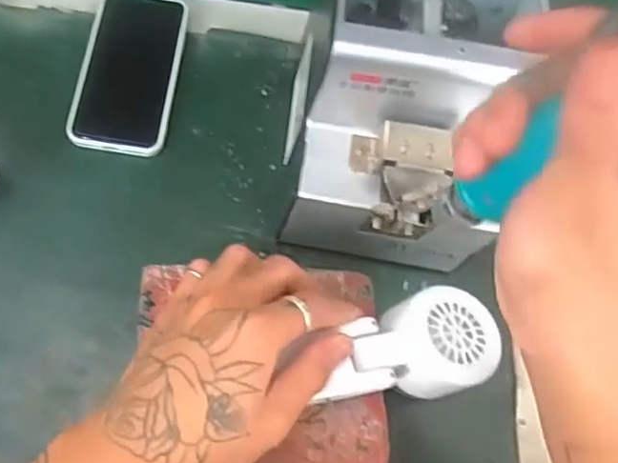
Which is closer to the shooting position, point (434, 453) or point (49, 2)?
point (434, 453)

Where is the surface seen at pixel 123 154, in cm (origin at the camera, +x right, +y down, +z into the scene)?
(-13.9, -5.8, 45.1)

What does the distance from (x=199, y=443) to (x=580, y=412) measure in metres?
0.161

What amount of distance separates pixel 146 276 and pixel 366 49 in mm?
187

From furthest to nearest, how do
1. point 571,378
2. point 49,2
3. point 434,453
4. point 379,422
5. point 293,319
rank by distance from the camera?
point 49,2 > point 434,453 > point 379,422 > point 293,319 > point 571,378

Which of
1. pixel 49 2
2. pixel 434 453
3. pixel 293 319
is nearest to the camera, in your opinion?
pixel 293 319

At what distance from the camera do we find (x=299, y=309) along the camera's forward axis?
0.335 m

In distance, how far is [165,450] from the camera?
28.9cm

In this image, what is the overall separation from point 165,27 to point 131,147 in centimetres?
10.9

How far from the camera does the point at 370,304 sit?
41.0 cm

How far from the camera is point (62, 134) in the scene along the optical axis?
0.445 m

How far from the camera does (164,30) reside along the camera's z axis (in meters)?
0.488

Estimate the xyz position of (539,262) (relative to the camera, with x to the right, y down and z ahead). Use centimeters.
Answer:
(8.3, 1.1, 26.1)

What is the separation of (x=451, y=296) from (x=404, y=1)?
0.195 meters

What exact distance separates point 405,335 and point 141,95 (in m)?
0.261

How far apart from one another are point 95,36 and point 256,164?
0.170 m

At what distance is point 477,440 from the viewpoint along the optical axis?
431 millimetres

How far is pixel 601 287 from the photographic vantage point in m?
0.258

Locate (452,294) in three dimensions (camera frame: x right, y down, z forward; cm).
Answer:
(8.0, 3.6, 39.5)

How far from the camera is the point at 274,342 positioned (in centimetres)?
31.4

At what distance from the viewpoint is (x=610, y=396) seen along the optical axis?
27.9 cm

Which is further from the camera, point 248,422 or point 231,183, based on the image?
point 231,183

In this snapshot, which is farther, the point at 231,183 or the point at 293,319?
the point at 231,183
